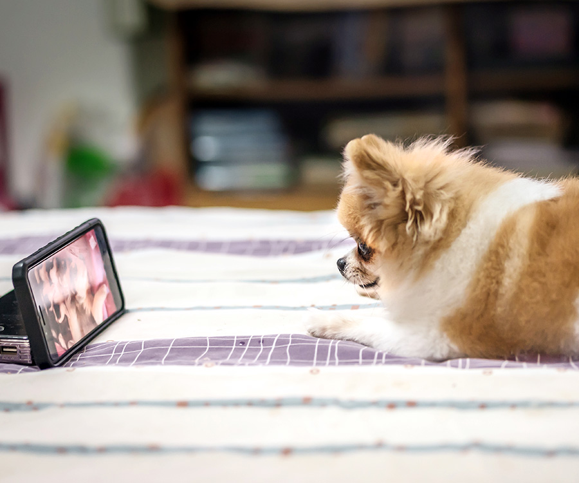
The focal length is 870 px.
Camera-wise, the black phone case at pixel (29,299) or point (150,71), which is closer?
The black phone case at pixel (29,299) is closest.

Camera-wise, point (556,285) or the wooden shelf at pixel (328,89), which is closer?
Point (556,285) is closest.

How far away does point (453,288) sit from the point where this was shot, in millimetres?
Approximately 682mm.

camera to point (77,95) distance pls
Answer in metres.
It's about 1.951m away.

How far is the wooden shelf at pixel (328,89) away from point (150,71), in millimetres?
It comes to 431mm.

